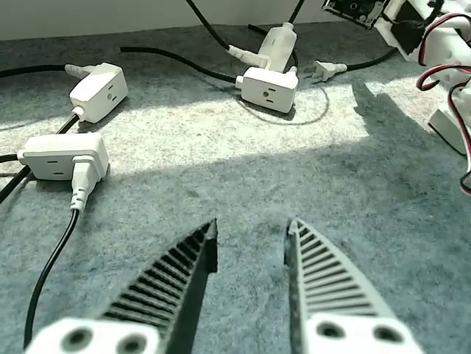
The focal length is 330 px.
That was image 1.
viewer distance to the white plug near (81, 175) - 0.217 m
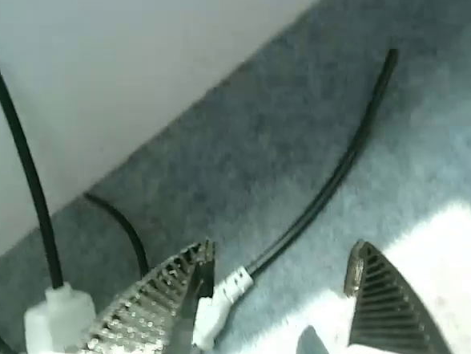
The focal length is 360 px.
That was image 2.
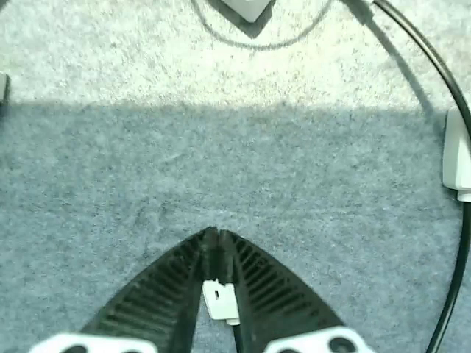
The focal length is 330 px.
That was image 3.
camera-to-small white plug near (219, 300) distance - 0.206 m
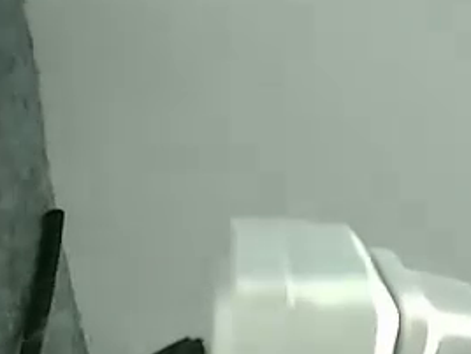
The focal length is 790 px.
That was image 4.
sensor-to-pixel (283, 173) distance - 0.215 m
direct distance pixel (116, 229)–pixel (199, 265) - 0.025 m
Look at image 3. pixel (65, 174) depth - 0.228 m
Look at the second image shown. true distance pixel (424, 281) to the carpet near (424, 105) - 0.082 m
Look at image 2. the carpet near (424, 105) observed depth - 0.173 m
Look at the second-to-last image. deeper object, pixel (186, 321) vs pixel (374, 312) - Pixel (374, 312)
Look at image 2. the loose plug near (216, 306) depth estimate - 0.178 m
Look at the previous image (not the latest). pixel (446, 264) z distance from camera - 0.211 m
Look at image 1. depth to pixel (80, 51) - 0.352 m
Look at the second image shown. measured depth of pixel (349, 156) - 0.177 m
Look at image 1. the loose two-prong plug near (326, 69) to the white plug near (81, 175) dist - 0.266 m
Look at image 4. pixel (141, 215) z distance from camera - 0.223 m
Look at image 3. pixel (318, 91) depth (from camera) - 0.210 m
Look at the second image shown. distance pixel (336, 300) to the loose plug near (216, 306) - 0.058 m
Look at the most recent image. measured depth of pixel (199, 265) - 0.227 m
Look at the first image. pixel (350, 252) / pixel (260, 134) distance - 0.127 m
